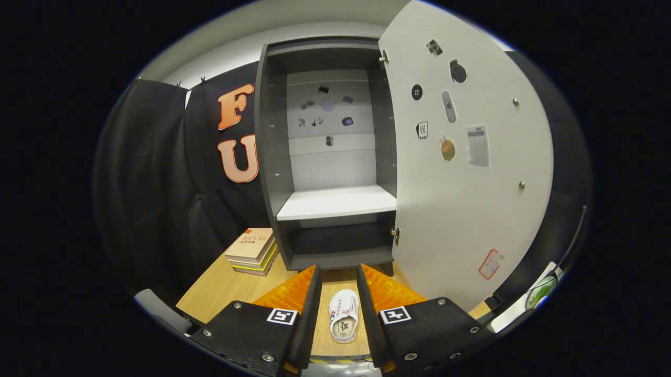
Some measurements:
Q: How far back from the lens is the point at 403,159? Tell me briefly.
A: About 358 millimetres.
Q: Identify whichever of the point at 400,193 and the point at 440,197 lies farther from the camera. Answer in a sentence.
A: It's the point at 400,193.
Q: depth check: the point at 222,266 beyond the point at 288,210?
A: Yes
